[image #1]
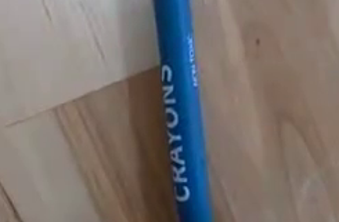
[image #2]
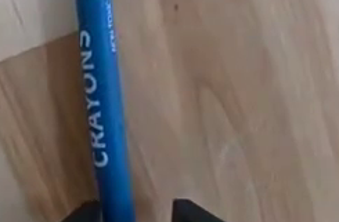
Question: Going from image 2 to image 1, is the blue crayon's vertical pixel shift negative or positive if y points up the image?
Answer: negative

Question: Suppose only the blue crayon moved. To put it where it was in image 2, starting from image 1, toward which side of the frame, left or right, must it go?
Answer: left

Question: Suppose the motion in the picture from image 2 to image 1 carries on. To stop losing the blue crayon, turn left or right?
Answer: right

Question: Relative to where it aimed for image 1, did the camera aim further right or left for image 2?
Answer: right

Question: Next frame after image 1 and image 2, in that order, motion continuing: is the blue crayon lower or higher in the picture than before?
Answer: higher

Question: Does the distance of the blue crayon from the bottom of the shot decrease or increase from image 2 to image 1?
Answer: decrease

